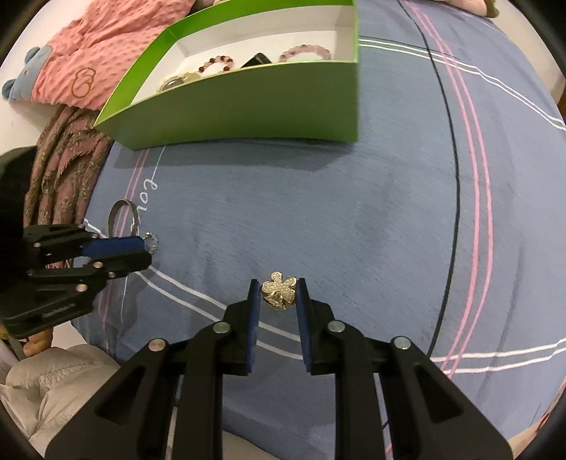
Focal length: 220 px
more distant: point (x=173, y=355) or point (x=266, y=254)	Point (x=266, y=254).
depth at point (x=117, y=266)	13.1 centimeters.
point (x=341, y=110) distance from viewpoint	11.2 centimeters.
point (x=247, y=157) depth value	17.2 centimeters.
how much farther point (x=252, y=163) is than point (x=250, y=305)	7.7 centimeters.
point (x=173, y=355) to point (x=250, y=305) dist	4.1 centimeters.
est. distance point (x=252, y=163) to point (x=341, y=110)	8.4 centimeters.
